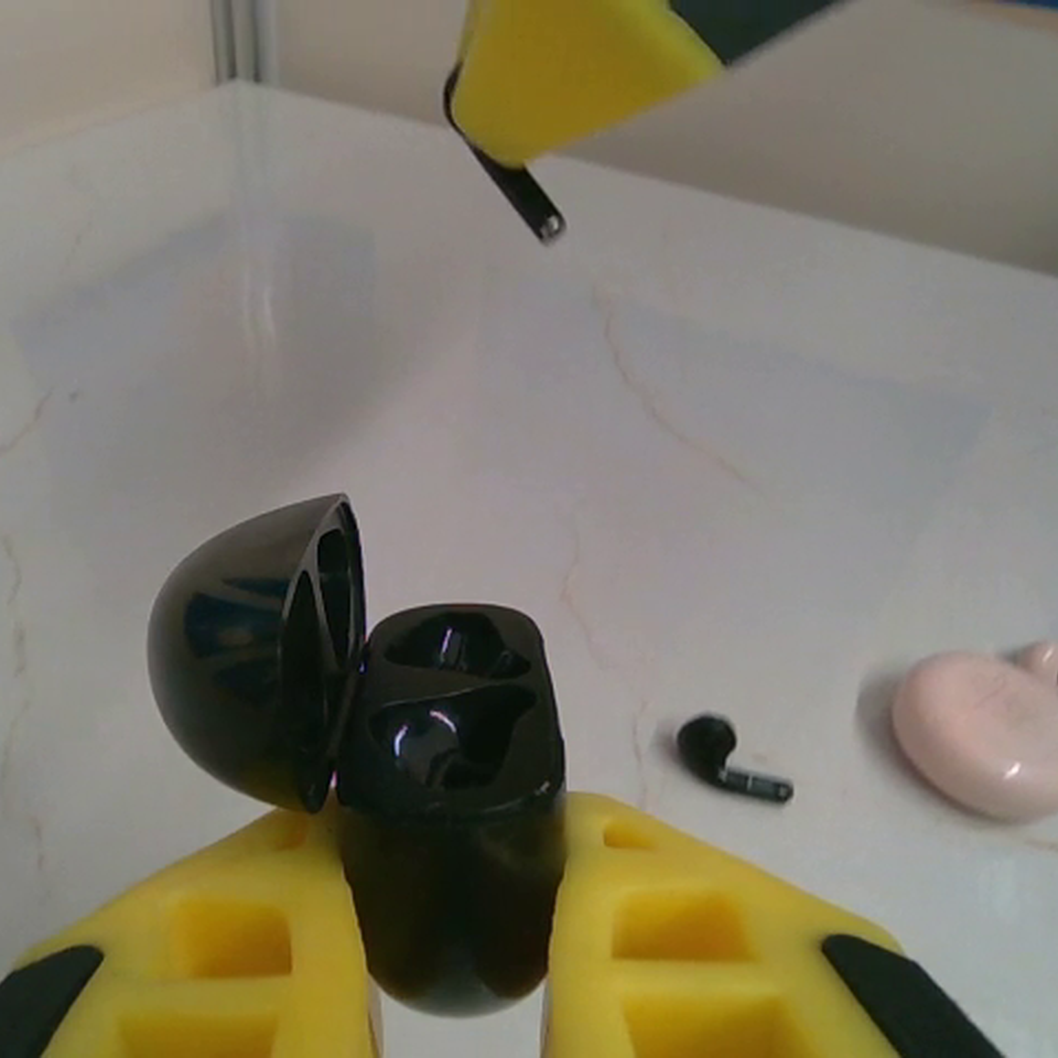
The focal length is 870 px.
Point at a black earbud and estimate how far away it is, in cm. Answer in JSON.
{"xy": [708, 737], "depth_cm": 23.0}
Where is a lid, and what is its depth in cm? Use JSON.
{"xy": [258, 616], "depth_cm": 7.7}
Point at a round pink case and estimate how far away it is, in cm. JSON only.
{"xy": [988, 728], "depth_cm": 22.9}
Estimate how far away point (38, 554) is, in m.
0.277
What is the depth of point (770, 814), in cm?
22.7
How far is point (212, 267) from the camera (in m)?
0.441
